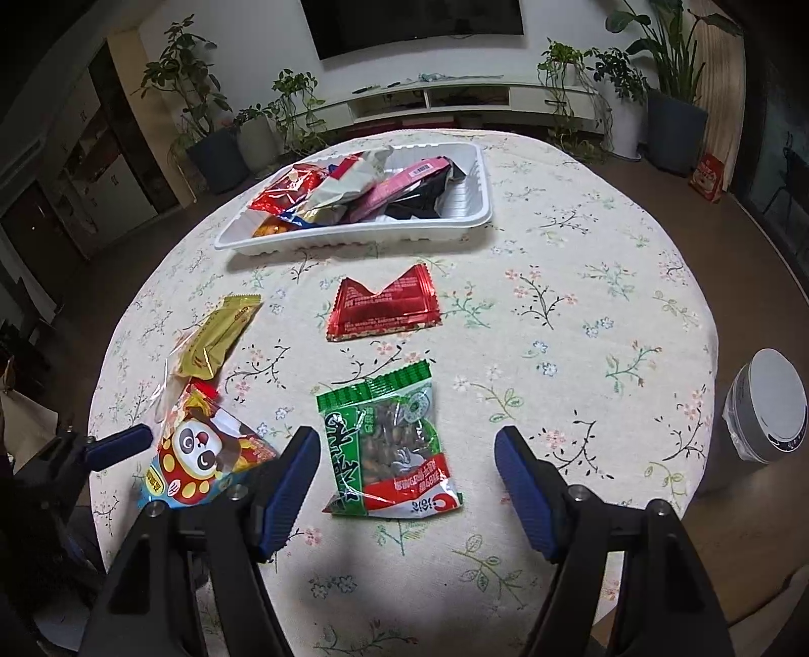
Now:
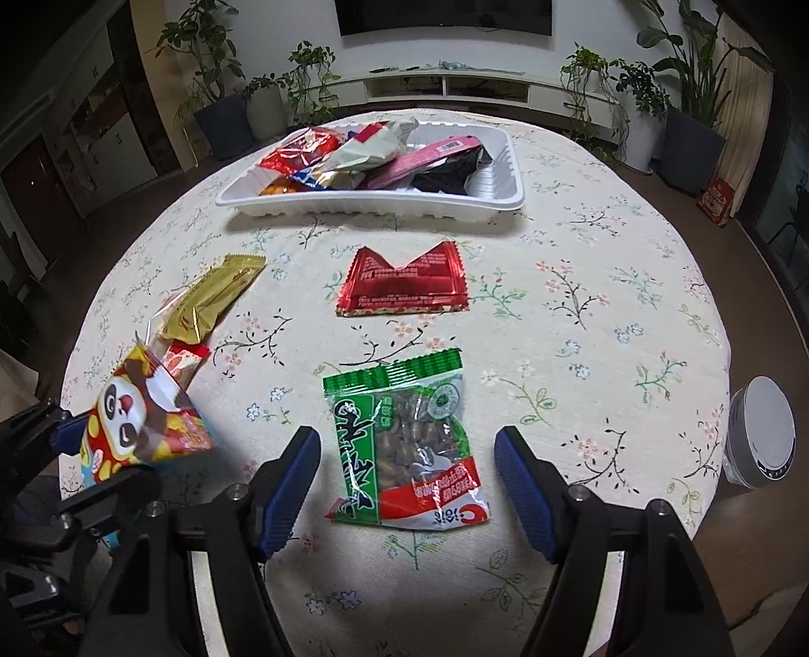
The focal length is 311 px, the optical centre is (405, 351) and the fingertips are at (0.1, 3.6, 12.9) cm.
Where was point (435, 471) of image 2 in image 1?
[412, 468]
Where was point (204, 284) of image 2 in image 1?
[210, 325]
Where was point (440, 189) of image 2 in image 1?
[413, 214]
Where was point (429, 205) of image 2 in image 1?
[403, 231]
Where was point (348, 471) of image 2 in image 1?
[338, 471]
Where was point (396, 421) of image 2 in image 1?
[378, 428]
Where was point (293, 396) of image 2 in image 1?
[294, 414]
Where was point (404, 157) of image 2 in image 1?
[381, 185]
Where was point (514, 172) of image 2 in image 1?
[481, 186]
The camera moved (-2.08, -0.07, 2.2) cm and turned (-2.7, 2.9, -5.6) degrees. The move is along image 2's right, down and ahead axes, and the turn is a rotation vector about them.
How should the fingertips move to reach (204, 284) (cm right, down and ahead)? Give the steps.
In image 1: (210, 325)
Lens distortion: too large to triangulate
Depth by eye ≈ 18.2 cm
Right of the camera ≈ -14.2 cm
Down from the camera ≈ -4.7 cm
From the fingertips = (right, down, depth) - fingertips = (-14.2, -4.7, 18.2) - (0.1, 3.6, 12.9) = (-14.3, -8.3, 5.3) cm
Would closing now pinch that exact spot? no
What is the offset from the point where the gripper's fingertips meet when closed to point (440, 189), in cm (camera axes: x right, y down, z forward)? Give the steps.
In image 1: (413, 214)
Lens distortion: too large to triangulate
Depth by eye ≈ 20.8 cm
Right of the camera ≈ 2.6 cm
Down from the camera ≈ -12.0 cm
From the fingertips = (right, down, depth) - fingertips = (2.6, -12.0, 20.8) - (0.1, 3.6, 12.9) = (2.5, -15.6, 7.9) cm
Would closing now pinch that exact spot? no
